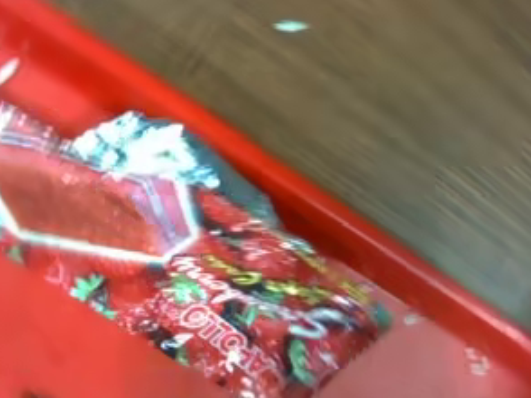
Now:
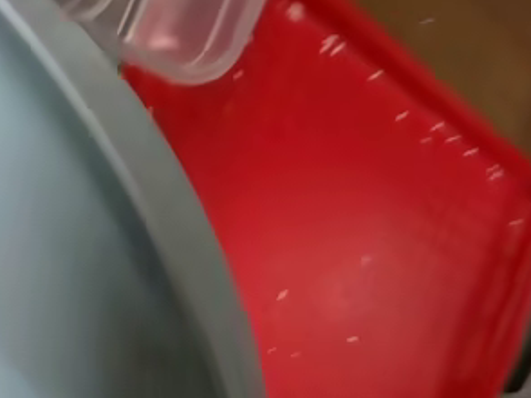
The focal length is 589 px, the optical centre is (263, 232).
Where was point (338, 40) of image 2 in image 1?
[1, 51]
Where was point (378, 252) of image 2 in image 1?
out of view
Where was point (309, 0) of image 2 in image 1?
out of view
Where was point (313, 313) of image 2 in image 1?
out of view
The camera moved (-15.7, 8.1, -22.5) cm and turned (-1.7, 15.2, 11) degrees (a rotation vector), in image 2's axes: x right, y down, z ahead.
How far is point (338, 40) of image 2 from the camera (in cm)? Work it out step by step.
Match in image 1: (1, 51)
Lens distortion: small
With the camera's turn undone = (1, 51) rotated by (1.7, -15.2, -11) degrees = (-261, 77)
Disparity in x = -261 − 338 = -599 px
Pixels from centre = -261 − 263 = -524 px
Depth = (focal length × move right − pixels from centre × move ahead) ÷ disparity = (589 × (-15.7) − (-524) × (-22.5)) ÷ (-599) = (-9247.3 − 11790) ÷ (-599) = -21037.3 ÷ (-599) = 35.1 cm
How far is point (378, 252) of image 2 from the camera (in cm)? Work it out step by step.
Match in image 1: out of view, so can't triangulate
Depth by eye ≈ 40.7 cm
